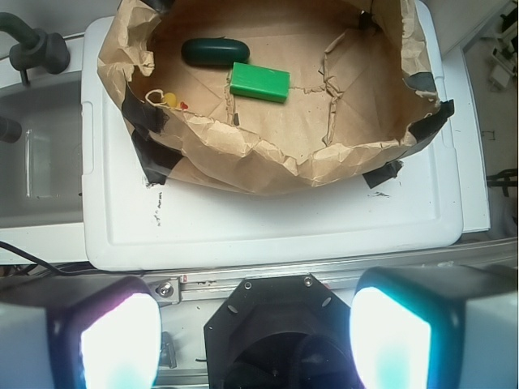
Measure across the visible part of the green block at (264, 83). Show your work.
Physical span: about 7.1 cm
Endpoints: (230, 77), (289, 89)
Apparent span = sqrt((289 - 230)^2 + (89 - 77)^2) = 60 px
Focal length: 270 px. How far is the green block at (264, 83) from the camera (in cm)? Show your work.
Depth = focal length * physical span / apparent span = 270 * 7.1 / 60 = 31.9 cm
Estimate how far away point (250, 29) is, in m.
0.328
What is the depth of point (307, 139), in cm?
31.6
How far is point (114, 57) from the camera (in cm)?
21.1
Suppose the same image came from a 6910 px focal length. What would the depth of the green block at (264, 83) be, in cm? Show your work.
Depth = focal length * physical span / apparent span = 6910 * 7.1 / 60 = 817.7 cm
